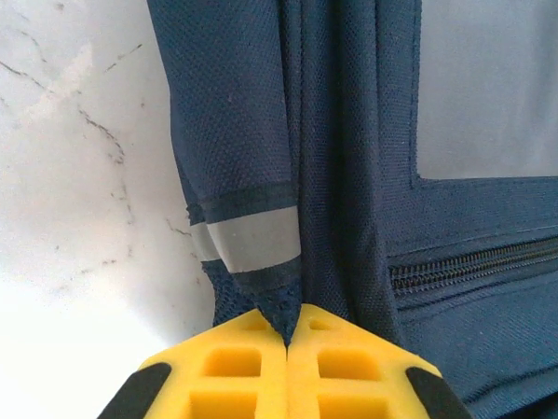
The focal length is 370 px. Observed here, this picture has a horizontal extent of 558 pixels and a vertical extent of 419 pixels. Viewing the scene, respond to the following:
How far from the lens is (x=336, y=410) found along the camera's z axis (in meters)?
0.058

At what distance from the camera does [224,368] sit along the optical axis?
0.072 meters

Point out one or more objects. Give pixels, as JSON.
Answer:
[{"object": "shut zipper", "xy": [482, 261]}]

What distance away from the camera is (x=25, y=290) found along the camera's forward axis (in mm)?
103

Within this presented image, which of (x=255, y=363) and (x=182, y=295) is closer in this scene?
(x=255, y=363)

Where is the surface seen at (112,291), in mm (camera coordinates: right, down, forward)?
(-53, 26, 115)

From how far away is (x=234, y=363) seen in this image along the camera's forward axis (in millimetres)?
72

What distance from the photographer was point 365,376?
0.225 ft

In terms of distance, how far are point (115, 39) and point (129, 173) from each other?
40mm

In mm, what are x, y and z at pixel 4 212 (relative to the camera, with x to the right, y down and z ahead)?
(-74, 1, 98)

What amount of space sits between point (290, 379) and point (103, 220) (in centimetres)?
8.0

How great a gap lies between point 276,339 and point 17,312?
7.9cm

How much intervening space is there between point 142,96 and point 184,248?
51 mm

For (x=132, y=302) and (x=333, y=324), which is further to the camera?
(x=132, y=302)

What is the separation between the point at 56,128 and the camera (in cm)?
10.3

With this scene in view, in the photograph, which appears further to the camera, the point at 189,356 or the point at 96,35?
the point at 96,35

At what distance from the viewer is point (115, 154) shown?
0.112m

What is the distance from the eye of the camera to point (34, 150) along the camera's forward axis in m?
0.101
